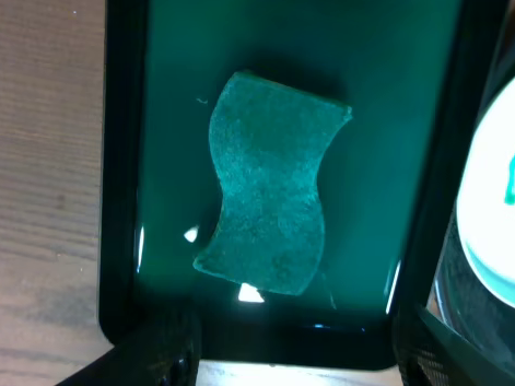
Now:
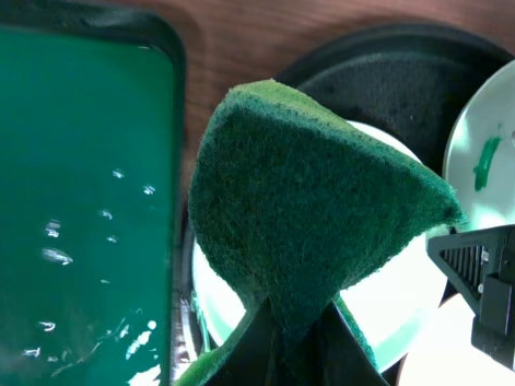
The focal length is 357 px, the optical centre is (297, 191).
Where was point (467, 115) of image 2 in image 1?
out of view
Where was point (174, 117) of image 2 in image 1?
[454, 8]
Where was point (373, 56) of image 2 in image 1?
out of view
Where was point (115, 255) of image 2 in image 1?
[372, 152]
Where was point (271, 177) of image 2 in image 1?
moved
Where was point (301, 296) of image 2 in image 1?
moved
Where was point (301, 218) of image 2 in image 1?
moved
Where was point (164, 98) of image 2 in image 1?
out of view
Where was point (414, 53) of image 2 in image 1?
out of view
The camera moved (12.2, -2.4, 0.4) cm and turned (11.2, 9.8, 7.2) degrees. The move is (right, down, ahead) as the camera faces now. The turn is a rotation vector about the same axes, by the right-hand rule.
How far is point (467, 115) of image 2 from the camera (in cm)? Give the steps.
Match in image 1: out of view, so can't triangulate
Estimated depth ≈ 26.5 cm
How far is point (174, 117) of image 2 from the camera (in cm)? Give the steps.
Match in image 1: (454, 8)
Lens distortion: small
With the camera's turn undone = (454, 8) rotated by (-11.2, -9.8, -7.2) degrees = (360, 84)
Parallax in x = 360 - 174 = 186 px
Pixels from centre = 360 - 297 = 63 px
Depth = (focal length × move right - pixels from centre × move ahead) / parallax = (357 × 12.2 - 63 × 0.4) / 186 = (4355.4 - 25.2) / 186 = 4330.2 / 186 = 23.3 cm
